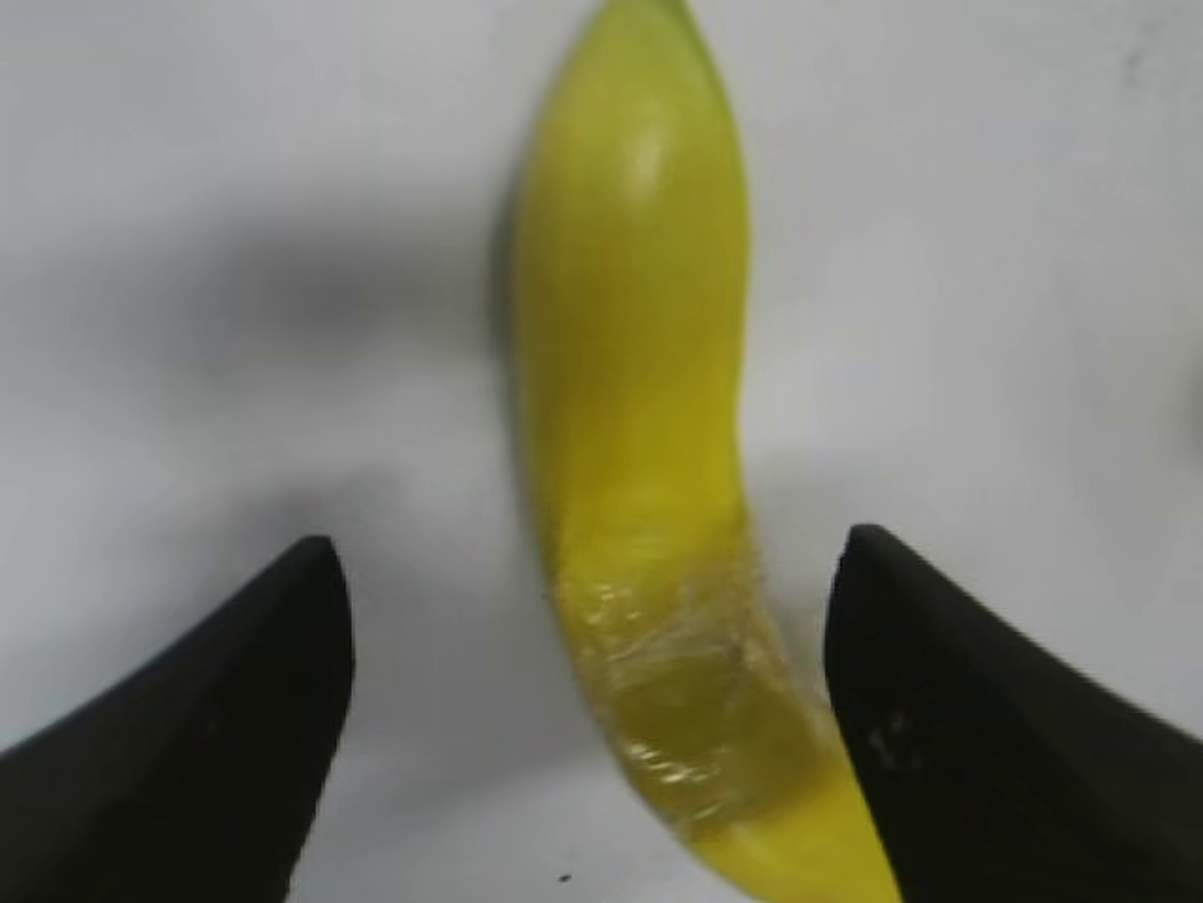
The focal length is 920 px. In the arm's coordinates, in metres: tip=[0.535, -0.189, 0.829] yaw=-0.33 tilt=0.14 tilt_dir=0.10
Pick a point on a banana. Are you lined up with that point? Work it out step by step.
Banana: at (649, 506)
Going straight down, the gripper lands at: (583, 557)
Error right in the picture ≈ 0.010 m
Error up in the picture ≈ 0.007 m
Picture right, in the arm's axes = (cos(yaw), sin(yaw)) = (cos(-0.33), sin(-0.33)) = (0.946, -0.324)
Picture up, in the arm's axes = (-sin(yaw), cos(yaw)) = (0.324, 0.946)
Move = error right × picture right + error up × picture up = 0.010 × (0.946, -0.324) + 0.007 × (0.324, 0.946) = (0.012, 0.003) m
Goal = tip + move = (0.535, -0.189) + (0.012, 0.003) = (0.547, -0.186) m
Distance to move = √(0.012² + 0.003²) = 0.012 m
Lined up (within 0.02 m)? 0.012 < 0.02, so yes
